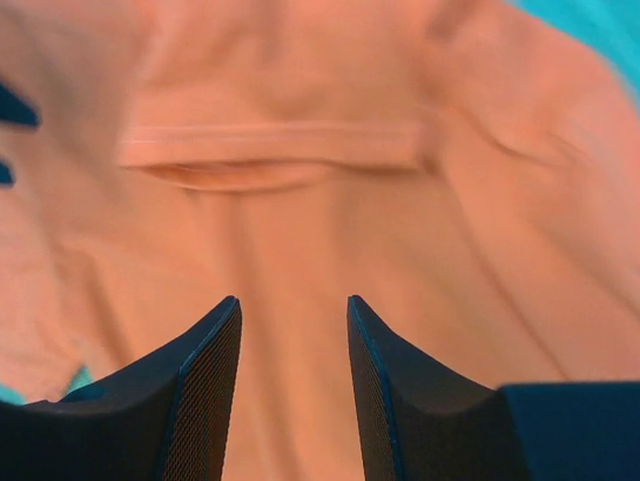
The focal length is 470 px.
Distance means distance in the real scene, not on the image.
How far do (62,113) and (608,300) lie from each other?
30.3 centimetres

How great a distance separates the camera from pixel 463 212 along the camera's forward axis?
0.21 m

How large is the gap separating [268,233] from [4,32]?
210mm

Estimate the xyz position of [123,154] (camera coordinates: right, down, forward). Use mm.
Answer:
(-93, -41, 218)

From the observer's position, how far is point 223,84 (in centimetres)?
21.8

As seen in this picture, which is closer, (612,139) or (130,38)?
(612,139)

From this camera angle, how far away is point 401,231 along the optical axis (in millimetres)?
219

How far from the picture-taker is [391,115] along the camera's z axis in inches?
8.59

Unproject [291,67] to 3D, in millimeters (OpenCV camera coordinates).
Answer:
(-14, -85, 230)

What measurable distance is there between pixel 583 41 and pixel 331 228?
134 millimetres

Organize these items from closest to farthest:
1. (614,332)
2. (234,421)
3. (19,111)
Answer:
(614,332) → (19,111) → (234,421)

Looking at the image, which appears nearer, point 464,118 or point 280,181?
point 464,118

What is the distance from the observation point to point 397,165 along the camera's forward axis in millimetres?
217

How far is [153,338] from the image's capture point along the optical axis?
10.56 inches

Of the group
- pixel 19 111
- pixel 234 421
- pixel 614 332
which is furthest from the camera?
pixel 234 421

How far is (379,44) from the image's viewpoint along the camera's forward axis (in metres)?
0.22

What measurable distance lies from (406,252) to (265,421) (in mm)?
117

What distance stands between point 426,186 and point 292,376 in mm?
118

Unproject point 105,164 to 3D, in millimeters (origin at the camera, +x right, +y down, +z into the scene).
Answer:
(-126, -45, 268)

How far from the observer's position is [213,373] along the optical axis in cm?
10.2

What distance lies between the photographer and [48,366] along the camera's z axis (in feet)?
0.97

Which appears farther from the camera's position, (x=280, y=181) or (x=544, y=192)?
(x=280, y=181)

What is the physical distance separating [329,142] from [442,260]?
0.08 m
